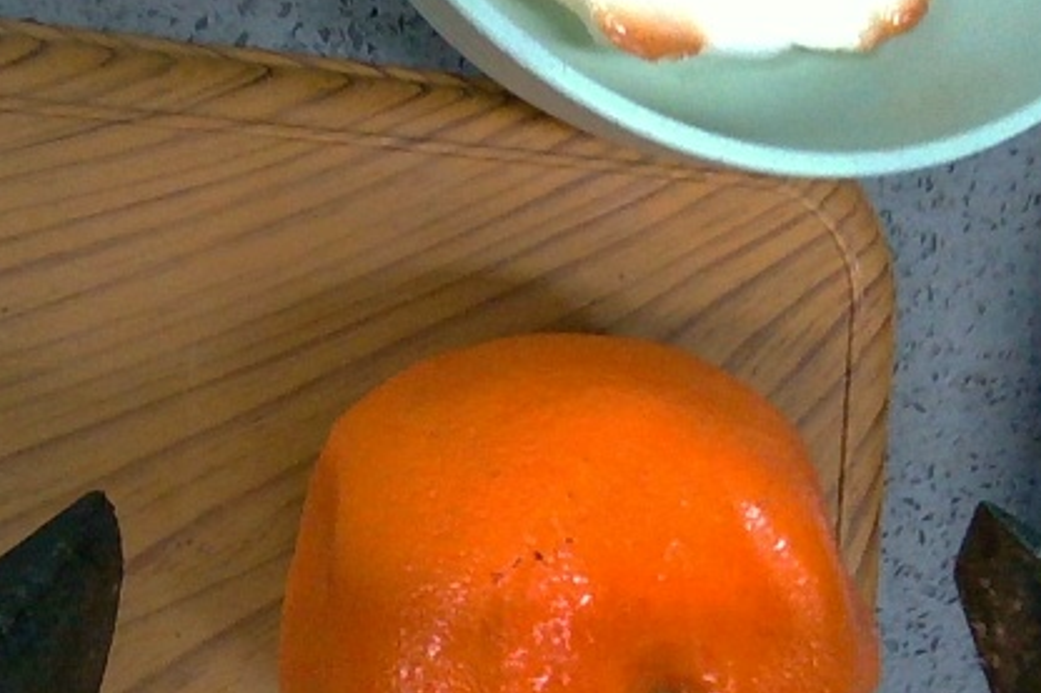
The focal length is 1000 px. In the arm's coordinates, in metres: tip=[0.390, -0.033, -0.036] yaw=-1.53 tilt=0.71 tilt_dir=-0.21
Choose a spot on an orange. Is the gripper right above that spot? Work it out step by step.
Orange: at (579, 639)
Spot straight below the gripper: (537, 533)
Offset right in the picture: about 0.003 m
Offset up in the picture: about -0.010 m
Picture right, in the arm's axes = (cos(yaw), sin(yaw)) = (cos(-1.53), sin(-1.53)) = (0.041, -0.999)
Picture up, in the arm's axes = (-sin(yaw), cos(yaw)) = (0.999, 0.041)
Move = offset right * picture right + offset up * picture up = 0.003 * (0.041, -0.999) + (-0.010) * (0.999, 0.041) = (-0.010, -0.003) m
New position = tip + move = (0.390, -0.033) + (-0.010, -0.003) = (0.380, -0.036) m
Length of the move = sqrt((-0.010)^2 + (-0.003)^2) = 0.010 m
Lined up (within 0.02 m)? 0.010 < 0.02, so yes
